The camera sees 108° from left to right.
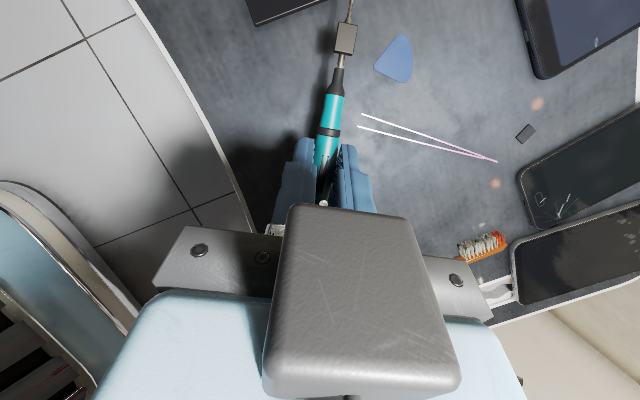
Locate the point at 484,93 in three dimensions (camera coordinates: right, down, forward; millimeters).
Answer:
(124, -80, 176)

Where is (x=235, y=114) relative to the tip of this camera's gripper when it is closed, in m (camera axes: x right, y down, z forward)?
(-0.065, -0.036, 0.018)

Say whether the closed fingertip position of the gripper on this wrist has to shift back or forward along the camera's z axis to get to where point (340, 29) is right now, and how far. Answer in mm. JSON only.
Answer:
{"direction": "back", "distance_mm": 29}

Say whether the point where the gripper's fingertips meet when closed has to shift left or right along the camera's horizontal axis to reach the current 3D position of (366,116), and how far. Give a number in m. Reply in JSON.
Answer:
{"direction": "right", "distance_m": 0.033}

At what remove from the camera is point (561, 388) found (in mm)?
396

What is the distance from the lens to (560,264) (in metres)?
0.22

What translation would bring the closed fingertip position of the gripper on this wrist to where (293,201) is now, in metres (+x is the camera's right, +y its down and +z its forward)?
(-0.014, 0.028, -0.055)

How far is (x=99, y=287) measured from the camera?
1.422ft

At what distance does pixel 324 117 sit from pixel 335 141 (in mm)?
16

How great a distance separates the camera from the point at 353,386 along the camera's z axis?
0.04 m

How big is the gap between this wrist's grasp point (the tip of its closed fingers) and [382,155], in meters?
0.06

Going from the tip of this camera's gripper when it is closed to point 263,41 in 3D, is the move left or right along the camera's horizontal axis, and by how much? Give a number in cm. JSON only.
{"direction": "left", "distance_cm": 4.1}

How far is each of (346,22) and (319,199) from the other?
10.3cm

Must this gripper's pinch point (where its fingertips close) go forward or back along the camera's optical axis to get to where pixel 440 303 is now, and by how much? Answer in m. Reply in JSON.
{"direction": "back", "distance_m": 0.088}

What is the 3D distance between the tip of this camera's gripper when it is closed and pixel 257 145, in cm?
5.9

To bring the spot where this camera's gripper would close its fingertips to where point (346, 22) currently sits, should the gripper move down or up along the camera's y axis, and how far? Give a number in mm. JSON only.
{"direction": "up", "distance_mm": 72}

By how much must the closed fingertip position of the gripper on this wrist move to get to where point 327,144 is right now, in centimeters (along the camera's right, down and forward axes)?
(0.2, -0.7, -1.0)

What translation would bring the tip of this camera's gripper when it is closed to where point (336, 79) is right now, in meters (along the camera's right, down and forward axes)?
(0.007, -0.044, -0.018)

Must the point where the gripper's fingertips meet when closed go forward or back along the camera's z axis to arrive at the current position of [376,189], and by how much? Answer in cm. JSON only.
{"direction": "forward", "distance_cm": 4.2}
